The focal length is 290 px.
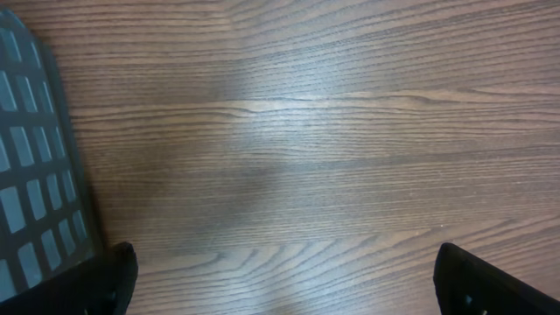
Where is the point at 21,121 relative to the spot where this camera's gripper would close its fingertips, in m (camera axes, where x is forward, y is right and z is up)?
(0.096, -0.176, 0.059)

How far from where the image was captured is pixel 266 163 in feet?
0.99

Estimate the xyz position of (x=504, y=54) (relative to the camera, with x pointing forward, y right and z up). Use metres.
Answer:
(0.322, 0.256, 0.119)

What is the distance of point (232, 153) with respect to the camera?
297 millimetres

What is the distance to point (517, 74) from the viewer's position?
12.90 inches

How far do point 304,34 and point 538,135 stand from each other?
0.31 meters

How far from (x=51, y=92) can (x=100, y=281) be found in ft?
0.80

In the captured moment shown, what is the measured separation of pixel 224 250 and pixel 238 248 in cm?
1.5

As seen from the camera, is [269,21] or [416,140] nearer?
[269,21]

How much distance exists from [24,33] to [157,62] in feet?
0.32

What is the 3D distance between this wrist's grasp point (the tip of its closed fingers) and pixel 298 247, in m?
0.23

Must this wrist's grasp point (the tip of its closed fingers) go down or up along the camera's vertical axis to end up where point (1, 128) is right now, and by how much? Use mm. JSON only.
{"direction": "up", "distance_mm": 52}

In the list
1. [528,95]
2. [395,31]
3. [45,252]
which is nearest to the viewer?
[45,252]

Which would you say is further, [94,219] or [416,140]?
[416,140]

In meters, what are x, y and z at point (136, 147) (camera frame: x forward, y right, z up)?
(0.283, -0.146, 0.011)

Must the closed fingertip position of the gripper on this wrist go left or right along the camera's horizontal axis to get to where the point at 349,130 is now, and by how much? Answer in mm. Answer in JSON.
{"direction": "right", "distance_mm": 75}

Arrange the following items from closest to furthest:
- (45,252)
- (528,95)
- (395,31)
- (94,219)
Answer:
(45,252) → (94,219) → (395,31) → (528,95)

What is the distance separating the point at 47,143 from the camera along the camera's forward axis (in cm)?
21.8

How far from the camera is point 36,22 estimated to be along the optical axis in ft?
0.85

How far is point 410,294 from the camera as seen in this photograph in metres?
0.35

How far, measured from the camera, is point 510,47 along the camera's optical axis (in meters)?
0.32

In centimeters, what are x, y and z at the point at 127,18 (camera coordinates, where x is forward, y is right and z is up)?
(26.8, -14.7, 13.3)

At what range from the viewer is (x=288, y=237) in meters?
0.32

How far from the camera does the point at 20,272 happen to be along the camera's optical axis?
161mm

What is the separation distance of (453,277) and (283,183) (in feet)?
0.77

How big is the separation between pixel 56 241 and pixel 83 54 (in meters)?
0.17

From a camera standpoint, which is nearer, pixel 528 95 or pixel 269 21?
pixel 269 21
